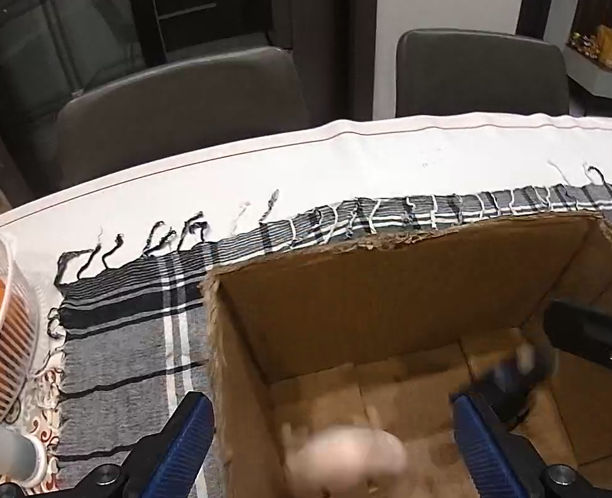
<question>Which of these is closer to the viewer: the point at (342, 89) or the point at (409, 122)?</question>
<answer>point at (409, 122)</answer>
<question>What distance is the point at (433, 479) from the camera at? Report lengths in centimeters. A rough figure will do.</question>
<answer>23</answer>
<question>quick q: the point at (611, 31) farther from cam than the point at (100, 65)? Reply YES or NO.</question>
<answer>YES.</answer>
<question>From this vantage point, how far off is the point at (24, 107)? Report lengths in centimeters. A rough figure will do.</question>
<answer>117</answer>
<question>What depth does the camera see the point at (265, 286) at? Report lengths in centimeters. A rough figure will do.</question>
<answer>19</answer>
